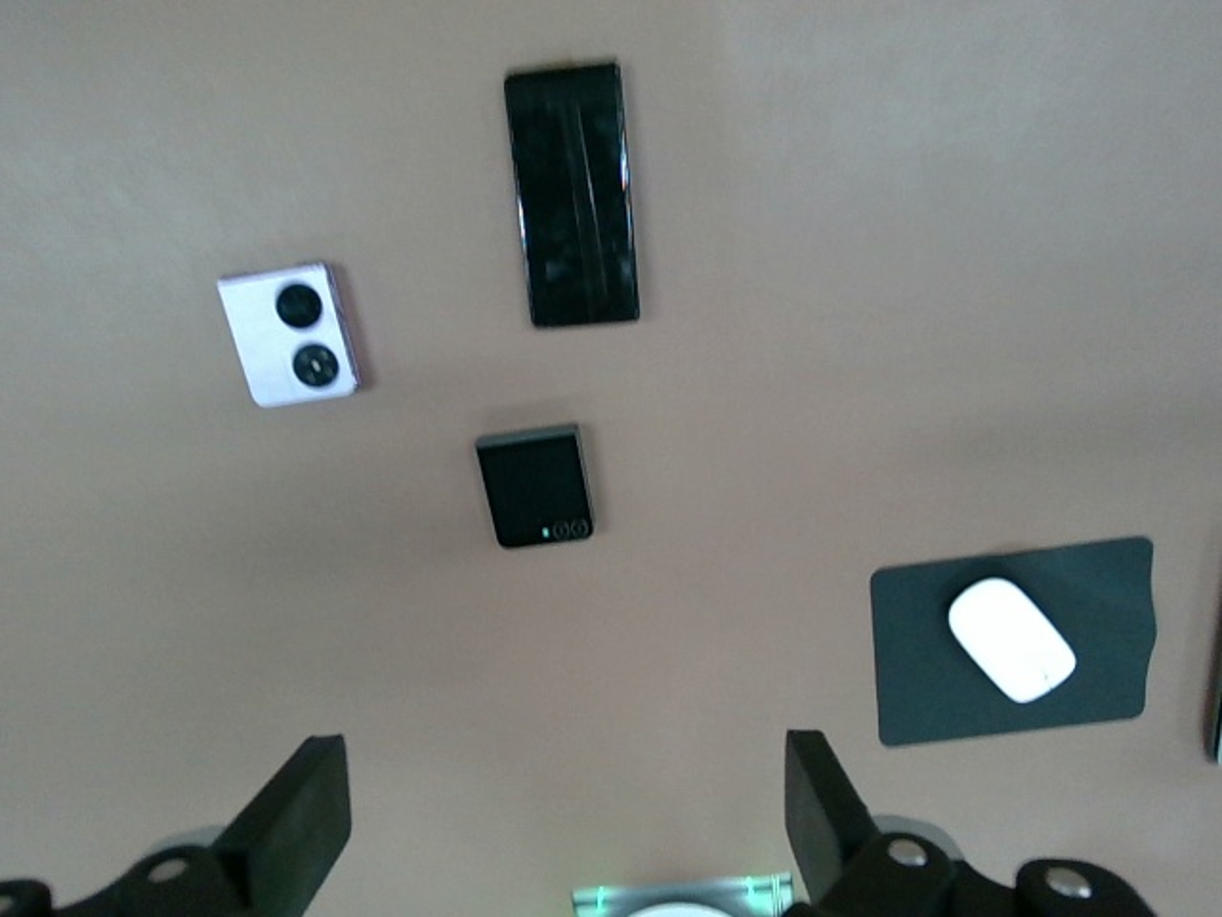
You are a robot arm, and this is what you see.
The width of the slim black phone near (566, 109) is 7.1 centimetres.
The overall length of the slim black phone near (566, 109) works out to 15.2 centimetres.
